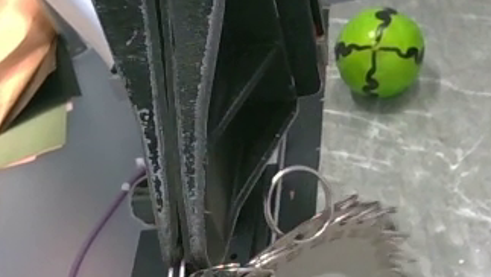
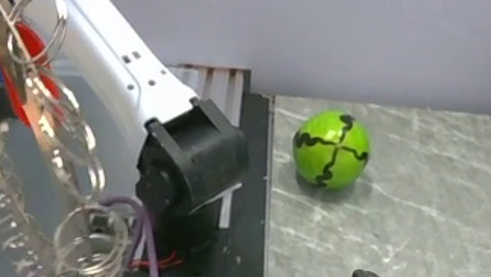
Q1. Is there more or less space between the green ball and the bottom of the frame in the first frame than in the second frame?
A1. More

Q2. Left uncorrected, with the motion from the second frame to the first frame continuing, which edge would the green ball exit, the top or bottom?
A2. Top

